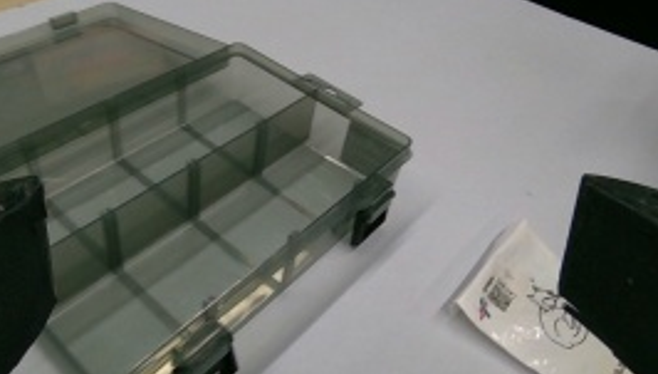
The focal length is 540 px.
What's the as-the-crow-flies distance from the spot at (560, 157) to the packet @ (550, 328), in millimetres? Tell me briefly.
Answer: ~146 millimeters
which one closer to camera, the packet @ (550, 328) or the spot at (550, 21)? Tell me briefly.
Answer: The packet @ (550, 328) is closer.
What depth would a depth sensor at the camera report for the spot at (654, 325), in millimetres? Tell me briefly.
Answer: The camera is 78 millimeters from the spot at (654, 325).
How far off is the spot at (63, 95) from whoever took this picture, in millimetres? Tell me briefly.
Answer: Around 321 millimeters.
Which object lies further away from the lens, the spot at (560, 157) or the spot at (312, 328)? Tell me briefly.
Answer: The spot at (560, 157) is further away.
